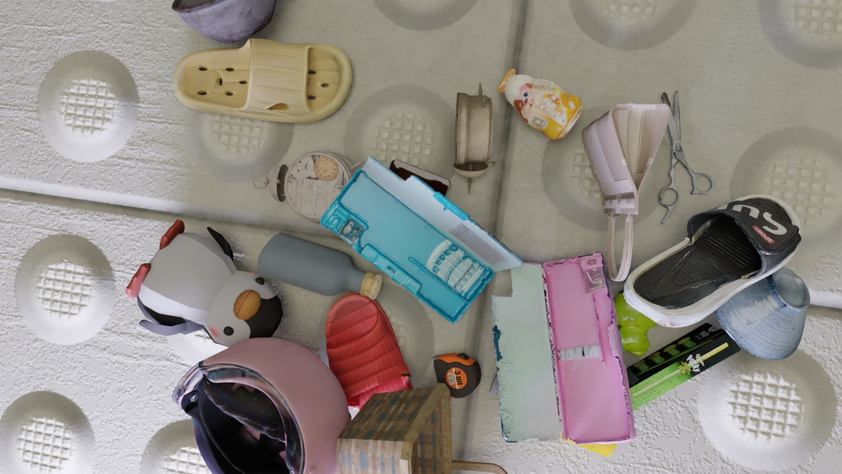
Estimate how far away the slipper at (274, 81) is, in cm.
83.0
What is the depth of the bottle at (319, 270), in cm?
81.9
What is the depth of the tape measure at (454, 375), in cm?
81.4
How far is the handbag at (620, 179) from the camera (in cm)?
72.0
